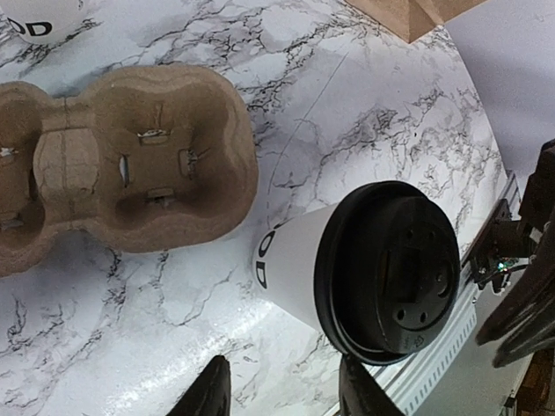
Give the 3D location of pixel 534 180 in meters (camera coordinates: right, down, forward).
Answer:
(0.126, -0.014, 0.108)

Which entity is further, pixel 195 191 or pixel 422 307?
pixel 195 191

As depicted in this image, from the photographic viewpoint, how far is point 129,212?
163 millimetres

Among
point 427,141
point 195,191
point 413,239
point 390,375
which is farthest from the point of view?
point 427,141

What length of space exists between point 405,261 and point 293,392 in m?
0.170

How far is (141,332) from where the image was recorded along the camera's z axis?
0.170 m

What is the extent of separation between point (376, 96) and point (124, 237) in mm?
279

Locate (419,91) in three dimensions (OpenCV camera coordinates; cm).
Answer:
(18.4, -15.2, 33.8)

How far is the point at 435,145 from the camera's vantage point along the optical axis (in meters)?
0.339

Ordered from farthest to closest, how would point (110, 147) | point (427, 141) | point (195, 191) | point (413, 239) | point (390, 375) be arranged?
1. point (427, 141)
2. point (390, 375)
3. point (195, 191)
4. point (110, 147)
5. point (413, 239)

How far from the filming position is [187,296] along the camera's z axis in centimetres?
18.7

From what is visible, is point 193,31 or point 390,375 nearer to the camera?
point 193,31

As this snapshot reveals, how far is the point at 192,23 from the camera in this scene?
0.677 feet

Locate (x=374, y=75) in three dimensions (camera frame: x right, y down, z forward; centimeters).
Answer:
(10.7, -14.9, 29.8)

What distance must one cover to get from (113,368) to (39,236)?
4.01 inches

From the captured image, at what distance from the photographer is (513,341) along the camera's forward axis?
2.60 inches

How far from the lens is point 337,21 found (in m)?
0.284

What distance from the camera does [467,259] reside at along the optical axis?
1.175 ft

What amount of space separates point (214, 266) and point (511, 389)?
78.0 centimetres

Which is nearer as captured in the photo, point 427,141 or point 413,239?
point 413,239

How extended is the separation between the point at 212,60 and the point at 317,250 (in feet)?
0.575

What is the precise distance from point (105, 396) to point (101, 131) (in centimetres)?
17.2

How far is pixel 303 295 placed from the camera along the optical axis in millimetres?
128
